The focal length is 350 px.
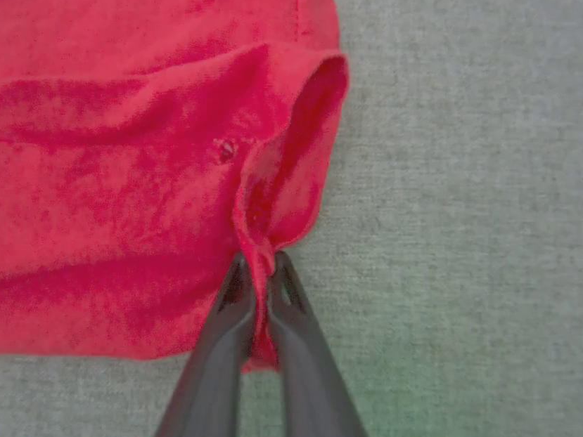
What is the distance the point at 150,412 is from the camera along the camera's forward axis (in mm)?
93

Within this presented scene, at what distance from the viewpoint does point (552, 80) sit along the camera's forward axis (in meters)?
0.12

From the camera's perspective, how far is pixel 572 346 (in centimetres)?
10.3

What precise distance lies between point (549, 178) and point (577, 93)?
1.30 inches

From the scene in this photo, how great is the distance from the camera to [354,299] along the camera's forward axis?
102 mm

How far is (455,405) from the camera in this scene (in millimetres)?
98

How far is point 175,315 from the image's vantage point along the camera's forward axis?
3.69 inches

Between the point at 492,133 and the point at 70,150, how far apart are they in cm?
12.9

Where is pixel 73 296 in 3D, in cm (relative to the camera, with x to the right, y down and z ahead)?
(-6.2, 2.2, 9.3)

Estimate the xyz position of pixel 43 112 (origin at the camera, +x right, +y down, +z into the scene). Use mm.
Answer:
(-72, -31, 97)

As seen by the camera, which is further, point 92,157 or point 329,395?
point 92,157

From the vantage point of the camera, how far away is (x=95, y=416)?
0.09 meters

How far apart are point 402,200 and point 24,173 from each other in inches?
4.44

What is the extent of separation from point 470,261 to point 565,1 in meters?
0.10

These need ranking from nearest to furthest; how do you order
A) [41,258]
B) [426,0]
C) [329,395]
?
[329,395] → [41,258] → [426,0]

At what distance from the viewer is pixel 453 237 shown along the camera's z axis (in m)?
0.11

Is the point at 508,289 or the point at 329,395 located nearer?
the point at 329,395

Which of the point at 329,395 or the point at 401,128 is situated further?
the point at 401,128

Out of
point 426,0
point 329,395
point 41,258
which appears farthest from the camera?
point 426,0

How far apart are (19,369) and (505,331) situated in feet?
0.47

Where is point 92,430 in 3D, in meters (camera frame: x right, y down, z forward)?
(-0.058, 0.062, 0.092)

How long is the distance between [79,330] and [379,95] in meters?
0.11

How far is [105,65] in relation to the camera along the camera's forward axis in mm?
105
